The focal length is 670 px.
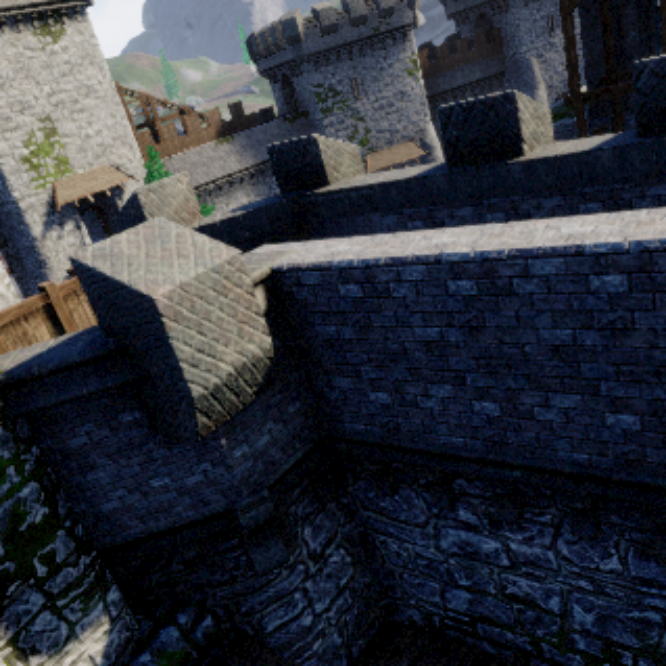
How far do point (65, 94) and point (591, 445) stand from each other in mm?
42944

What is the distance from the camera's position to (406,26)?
55.5 metres

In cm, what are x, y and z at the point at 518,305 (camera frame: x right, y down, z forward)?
(189, -25, 686)

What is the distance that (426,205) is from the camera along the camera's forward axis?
461 inches

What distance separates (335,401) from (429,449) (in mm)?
1519

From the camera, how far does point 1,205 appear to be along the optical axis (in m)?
40.7

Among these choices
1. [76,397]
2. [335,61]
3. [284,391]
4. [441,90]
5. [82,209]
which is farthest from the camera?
[441,90]

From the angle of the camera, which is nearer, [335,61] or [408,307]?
[408,307]

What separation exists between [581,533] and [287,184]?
893cm

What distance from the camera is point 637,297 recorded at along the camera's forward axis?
610 centimetres

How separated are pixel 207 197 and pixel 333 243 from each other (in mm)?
45612

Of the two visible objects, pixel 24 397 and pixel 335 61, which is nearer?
pixel 24 397

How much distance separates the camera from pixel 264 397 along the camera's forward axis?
343 inches

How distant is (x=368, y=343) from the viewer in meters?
8.34

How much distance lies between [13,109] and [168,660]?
38947 millimetres

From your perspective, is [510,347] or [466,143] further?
[466,143]

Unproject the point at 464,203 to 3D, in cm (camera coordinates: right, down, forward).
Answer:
(218, -210, 1127)

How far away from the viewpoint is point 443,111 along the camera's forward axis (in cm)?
1110

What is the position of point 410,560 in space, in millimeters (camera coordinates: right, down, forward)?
(1260, 3735, 10633)

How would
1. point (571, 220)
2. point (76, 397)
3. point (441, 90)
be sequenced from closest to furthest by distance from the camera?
1. point (571, 220)
2. point (76, 397)
3. point (441, 90)

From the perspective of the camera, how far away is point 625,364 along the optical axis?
6.45 m

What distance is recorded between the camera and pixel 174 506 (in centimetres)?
837

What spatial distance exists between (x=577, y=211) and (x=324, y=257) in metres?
4.28
